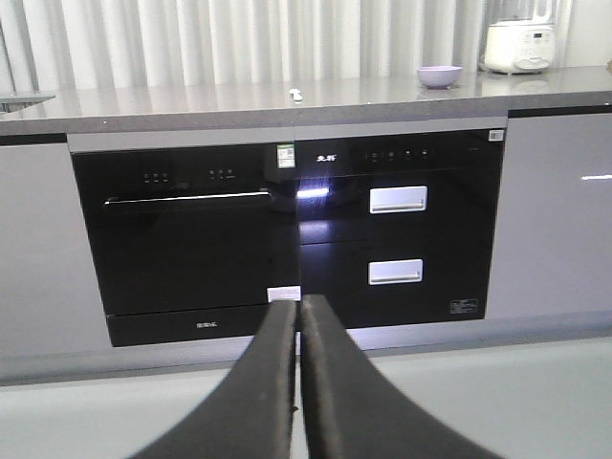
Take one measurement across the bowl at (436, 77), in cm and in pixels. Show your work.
Real span ≈ 11.3 cm
Opposite edges: (418, 77), (458, 77)
Apparent span = 458 − 418 = 40 px
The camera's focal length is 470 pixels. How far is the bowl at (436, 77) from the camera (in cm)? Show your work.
Distance = focal length × real span / apparent span = 470 × 11.3 / 40 = 132.8 cm
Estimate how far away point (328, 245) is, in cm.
137.8
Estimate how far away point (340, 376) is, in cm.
8.0
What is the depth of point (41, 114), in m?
1.24
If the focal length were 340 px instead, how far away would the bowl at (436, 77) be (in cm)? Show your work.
Distance = focal length × real span / apparent span = 340 × 11.3 / 40 = 96.1 cm
